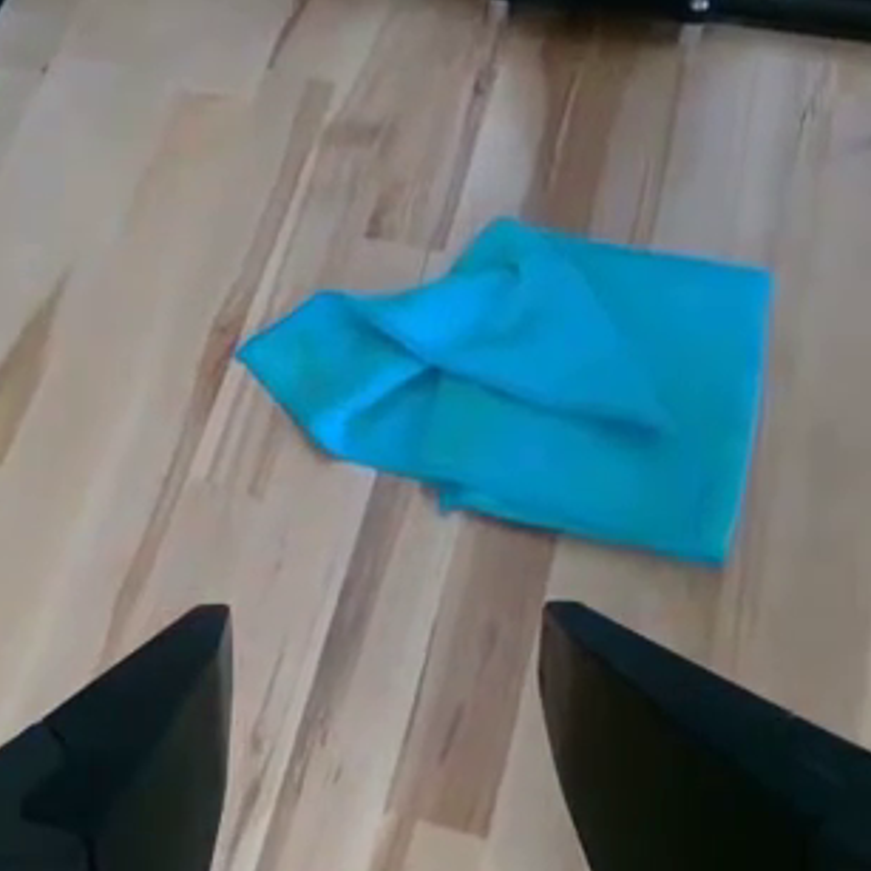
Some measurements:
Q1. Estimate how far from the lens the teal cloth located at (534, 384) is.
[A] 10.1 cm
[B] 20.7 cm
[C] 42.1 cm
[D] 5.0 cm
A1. C

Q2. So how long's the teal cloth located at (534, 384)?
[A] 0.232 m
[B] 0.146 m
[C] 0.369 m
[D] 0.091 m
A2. A

